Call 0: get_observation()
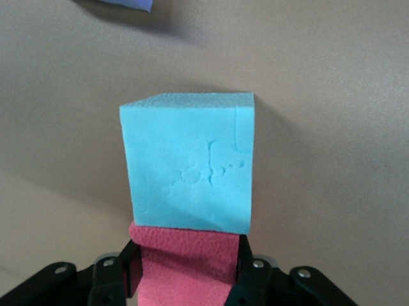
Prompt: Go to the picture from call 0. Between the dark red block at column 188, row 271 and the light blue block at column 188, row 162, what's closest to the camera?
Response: the light blue block

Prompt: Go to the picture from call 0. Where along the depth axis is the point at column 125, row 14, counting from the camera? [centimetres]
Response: about 15.0 cm

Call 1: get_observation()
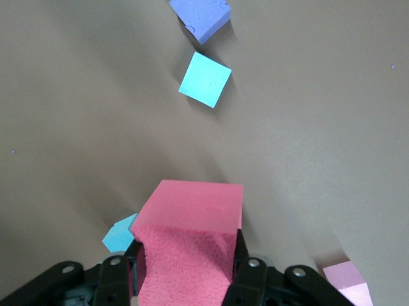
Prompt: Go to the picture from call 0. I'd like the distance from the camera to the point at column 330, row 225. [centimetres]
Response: about 17.3 cm

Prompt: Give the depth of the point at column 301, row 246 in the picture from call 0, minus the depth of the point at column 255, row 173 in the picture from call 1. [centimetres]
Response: -28.0 cm

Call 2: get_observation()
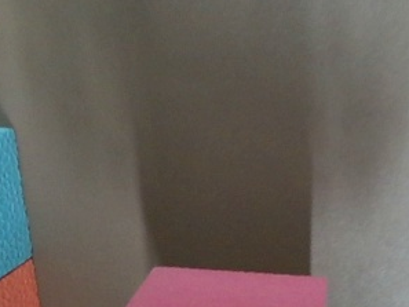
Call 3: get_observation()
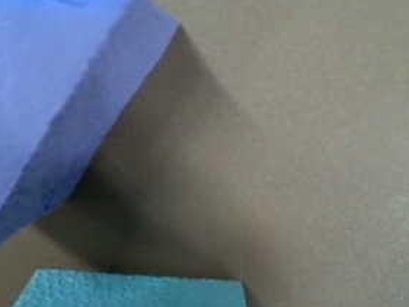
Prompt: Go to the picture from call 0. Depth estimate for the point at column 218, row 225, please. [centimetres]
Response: about 11.9 cm

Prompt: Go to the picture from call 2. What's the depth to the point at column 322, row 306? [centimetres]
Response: about 14.9 cm

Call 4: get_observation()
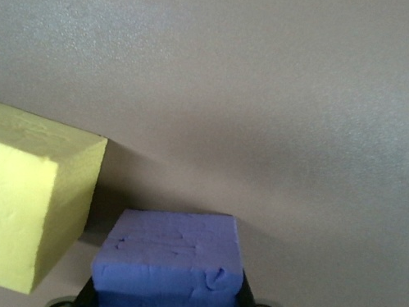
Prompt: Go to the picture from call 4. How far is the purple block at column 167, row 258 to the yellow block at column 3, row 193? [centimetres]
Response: about 6.8 cm

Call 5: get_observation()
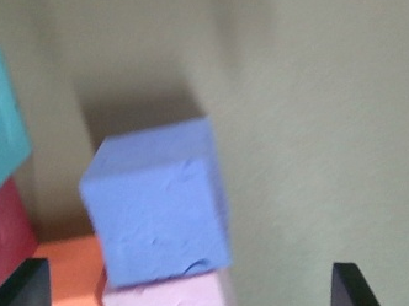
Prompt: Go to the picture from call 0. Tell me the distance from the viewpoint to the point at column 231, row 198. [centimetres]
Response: about 11.3 cm

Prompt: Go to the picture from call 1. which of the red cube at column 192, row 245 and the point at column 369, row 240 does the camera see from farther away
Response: the point at column 369, row 240

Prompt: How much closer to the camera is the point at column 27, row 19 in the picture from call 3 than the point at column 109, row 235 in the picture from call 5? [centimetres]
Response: 14.0 cm

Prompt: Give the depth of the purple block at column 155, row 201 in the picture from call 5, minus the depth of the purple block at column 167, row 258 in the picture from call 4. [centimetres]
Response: 10.0 cm

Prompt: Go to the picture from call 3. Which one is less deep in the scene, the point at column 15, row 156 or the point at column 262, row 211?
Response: the point at column 15, row 156

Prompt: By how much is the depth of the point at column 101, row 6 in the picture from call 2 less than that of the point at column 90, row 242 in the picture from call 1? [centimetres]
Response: 32.3 cm

